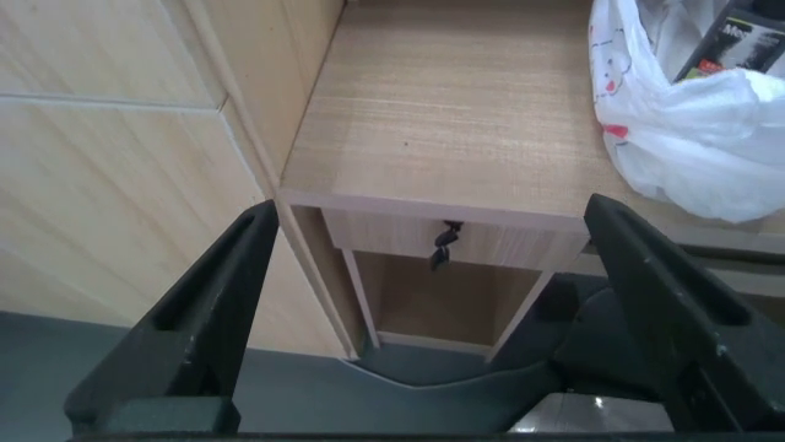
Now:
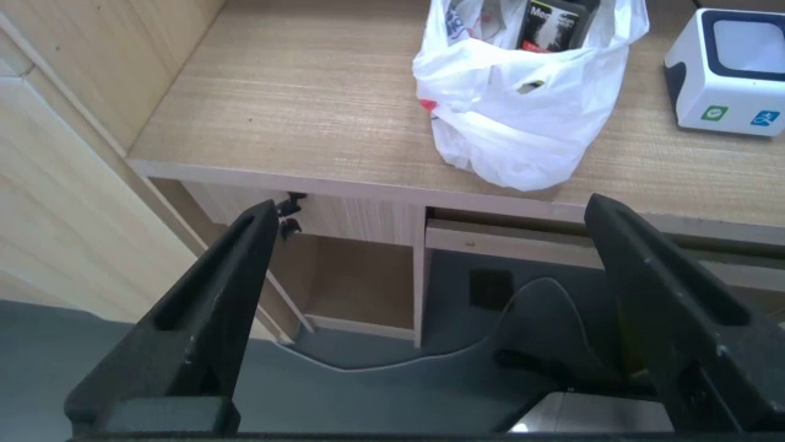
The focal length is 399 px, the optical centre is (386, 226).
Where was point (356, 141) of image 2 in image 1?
[528, 168]
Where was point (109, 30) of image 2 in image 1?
[276, 51]
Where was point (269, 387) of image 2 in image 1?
[338, 406]
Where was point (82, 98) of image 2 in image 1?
[257, 127]
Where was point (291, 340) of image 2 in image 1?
[357, 357]
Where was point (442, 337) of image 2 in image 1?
[517, 353]
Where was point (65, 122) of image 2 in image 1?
[242, 153]
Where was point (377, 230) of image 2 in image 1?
[522, 256]
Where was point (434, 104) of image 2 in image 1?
[625, 130]
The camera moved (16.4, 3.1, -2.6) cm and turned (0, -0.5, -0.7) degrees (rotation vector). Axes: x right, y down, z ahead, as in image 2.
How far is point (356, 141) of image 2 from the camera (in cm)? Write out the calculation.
Match in image 1: (528, 168)
Lens distortion: small
With the camera's turn undone = (528, 168) rotated by (0, 0.5, 0.7) degrees = (533, 170)
Disparity in x = 533 - 356 = 177 px
Pixels from centre = 533 - 386 = 147 px
Depth = (focal length · move right - pixels from centre · move ahead) / disparity = (399 · 16.4 - 147 · (-2.6)) / 177 = (6543.6 - (-382.2)) / 177 = 6925.8 / 177 = 39.1 cm
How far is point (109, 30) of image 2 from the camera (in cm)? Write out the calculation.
Match in image 1: (276, 51)
Lens distortion: small
With the camera's turn undone = (276, 51) rotated by (0, 0.5, 0.7) degrees = (282, 50)
Disparity in x = 282 - 109 = 173 px
Pixels from centre = 282 - 386 = -104 px
Depth = (focal length · move right - pixels from centre · move ahead) / disparity = (399 · 16.4 - (-104) · (-2.6)) / 173 = (6543.6 - 270.4) / 173 = 6273.2 / 173 = 36.3 cm
